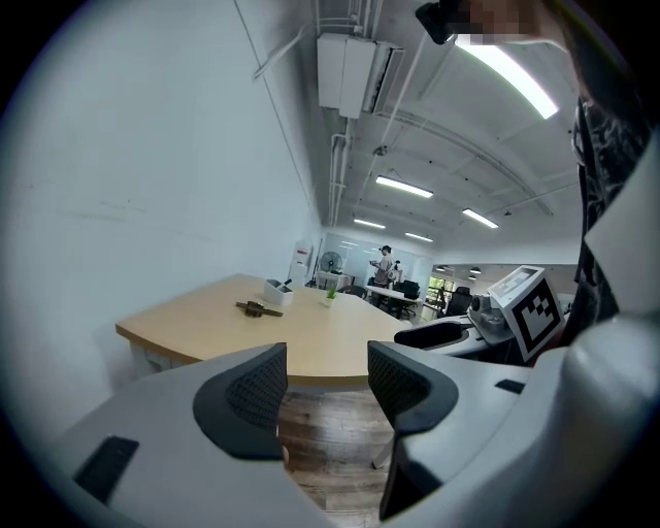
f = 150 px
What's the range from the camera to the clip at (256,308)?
49 cm.
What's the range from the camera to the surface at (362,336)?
52 cm.
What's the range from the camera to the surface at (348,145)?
214 cm.
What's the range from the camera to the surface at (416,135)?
223 cm.
